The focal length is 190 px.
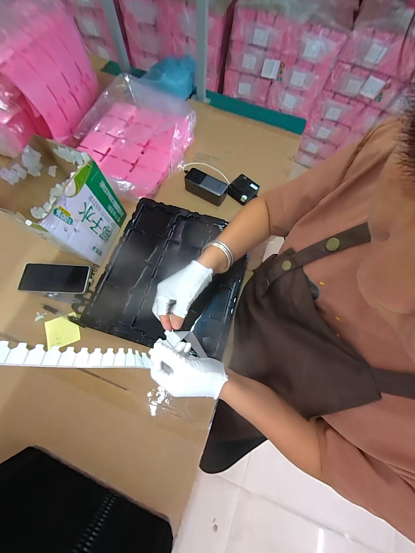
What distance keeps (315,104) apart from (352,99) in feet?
0.687

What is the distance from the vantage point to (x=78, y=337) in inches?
18.24

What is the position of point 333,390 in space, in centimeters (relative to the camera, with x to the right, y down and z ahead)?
(15.4, 13.9, 22.9)

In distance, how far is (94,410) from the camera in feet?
1.380

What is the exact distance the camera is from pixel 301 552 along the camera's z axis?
1213 millimetres

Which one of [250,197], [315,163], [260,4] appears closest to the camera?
[250,197]

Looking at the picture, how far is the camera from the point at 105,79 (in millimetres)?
819

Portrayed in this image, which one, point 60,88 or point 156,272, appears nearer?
point 156,272

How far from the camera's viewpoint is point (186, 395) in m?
0.295

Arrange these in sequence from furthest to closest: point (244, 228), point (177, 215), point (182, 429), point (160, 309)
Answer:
point (177, 215) > point (182, 429) > point (244, 228) > point (160, 309)

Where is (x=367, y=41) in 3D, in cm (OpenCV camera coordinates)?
(86.9, -127.8, 101.9)

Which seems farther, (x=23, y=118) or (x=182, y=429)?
(x=23, y=118)

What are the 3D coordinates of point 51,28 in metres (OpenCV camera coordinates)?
(-0.432, -0.689, 0.520)

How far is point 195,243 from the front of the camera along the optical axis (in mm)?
514

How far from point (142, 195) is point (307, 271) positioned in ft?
1.702

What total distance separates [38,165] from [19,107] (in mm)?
274

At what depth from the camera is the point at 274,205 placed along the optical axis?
0.360 metres

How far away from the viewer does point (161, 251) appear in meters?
0.500

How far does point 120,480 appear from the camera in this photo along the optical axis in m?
0.383

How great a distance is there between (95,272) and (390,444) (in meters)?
0.625

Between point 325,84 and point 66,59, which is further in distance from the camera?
point 325,84

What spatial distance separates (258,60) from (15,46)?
4.500ft

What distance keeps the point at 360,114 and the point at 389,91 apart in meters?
0.139
